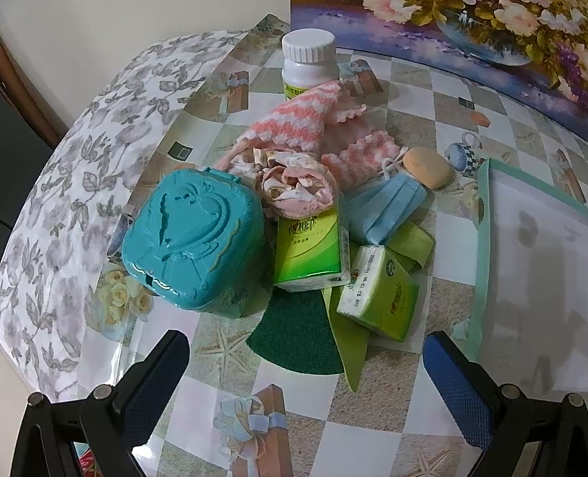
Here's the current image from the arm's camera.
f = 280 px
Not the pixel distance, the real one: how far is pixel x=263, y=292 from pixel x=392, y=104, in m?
0.269 m.
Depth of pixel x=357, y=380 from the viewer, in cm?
15.0 cm.
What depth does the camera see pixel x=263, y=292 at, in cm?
21.9 cm.
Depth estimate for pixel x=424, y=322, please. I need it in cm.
19.7 cm.
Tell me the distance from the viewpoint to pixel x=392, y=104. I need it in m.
0.298 m.
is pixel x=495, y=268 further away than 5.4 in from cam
Yes.
